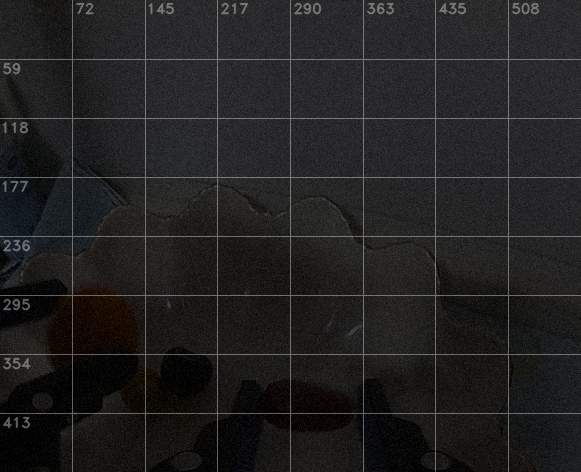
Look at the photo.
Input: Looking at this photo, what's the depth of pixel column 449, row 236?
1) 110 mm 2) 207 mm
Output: 2)
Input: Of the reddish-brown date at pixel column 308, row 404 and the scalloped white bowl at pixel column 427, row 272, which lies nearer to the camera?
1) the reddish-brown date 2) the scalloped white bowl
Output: 1)
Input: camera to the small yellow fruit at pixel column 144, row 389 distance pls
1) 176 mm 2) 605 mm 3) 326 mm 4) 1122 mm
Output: 1)
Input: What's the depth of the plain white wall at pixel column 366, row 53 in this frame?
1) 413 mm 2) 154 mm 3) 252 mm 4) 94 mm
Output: 2)
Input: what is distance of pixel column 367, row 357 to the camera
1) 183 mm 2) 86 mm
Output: 1)
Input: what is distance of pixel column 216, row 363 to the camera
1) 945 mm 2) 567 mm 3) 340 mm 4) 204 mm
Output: 4)
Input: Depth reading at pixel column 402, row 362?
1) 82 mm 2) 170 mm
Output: 2)
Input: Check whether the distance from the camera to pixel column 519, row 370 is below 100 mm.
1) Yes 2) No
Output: 2)
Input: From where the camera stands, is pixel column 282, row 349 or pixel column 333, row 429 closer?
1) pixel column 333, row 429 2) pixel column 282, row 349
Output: 1)
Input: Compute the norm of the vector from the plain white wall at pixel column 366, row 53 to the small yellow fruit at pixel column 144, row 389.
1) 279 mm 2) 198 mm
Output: 2)
